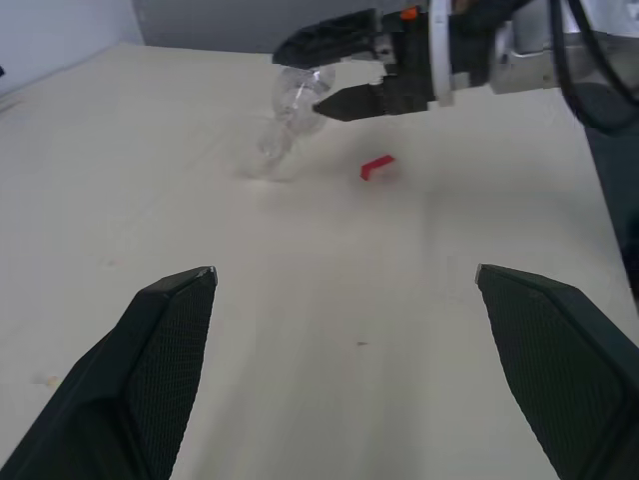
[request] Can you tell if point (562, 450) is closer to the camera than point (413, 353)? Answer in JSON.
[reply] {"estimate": true}
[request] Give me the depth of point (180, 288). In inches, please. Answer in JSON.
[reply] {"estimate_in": 3.2}
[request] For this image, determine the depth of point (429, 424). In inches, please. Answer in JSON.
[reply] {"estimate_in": 8.1}
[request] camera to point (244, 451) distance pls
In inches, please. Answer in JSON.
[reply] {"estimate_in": 7.8}
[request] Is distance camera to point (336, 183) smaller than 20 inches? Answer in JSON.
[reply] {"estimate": true}
